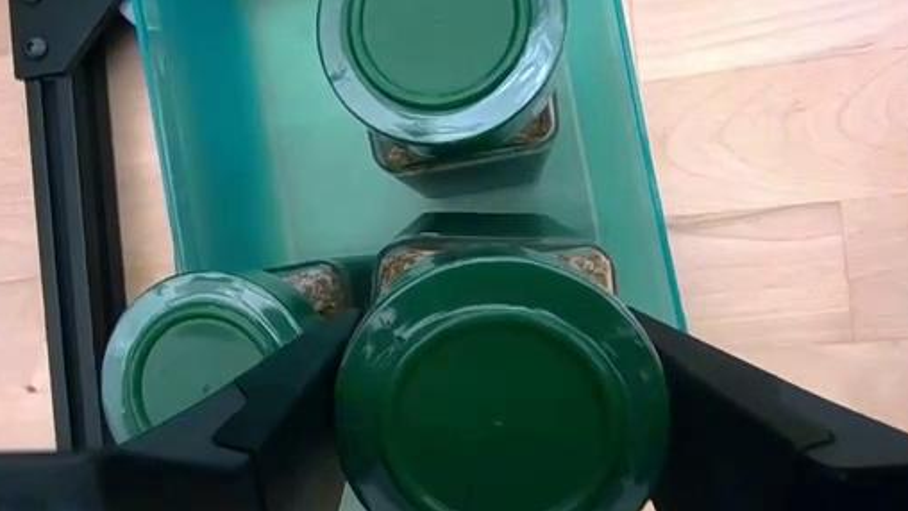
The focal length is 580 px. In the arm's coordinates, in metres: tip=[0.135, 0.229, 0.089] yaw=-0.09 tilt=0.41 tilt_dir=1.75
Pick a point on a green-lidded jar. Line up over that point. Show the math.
Green-lidded jar: at (442, 13)
Going straight down, the gripper lands at: (478, 340)
Error right in the image: about -0.005 m
Error up in the image: about 0.058 m
Image right, in the arm's axes = (cos(yaw), sin(yaw)) = (cos(-0.09), sin(-0.09)) = (0.996, -0.090)
Image up, in the arm's axes = (-sin(yaw), cos(yaw)) = (0.090, 0.996)
Move = error right * image right + error up * image up = -0.005 * (0.996, -0.090) + 0.058 * (0.090, 0.996) = (0.000, 0.058) m
Target = tip + move = (0.135, 0.229) + (0.000, 0.058) = (0.135, 0.287) m
Distance to move = sqrt(0.000^2 + 0.058^2) = 0.058 m
Already lined up (within 0.02 m)? 0.058 >= 0.02, so no
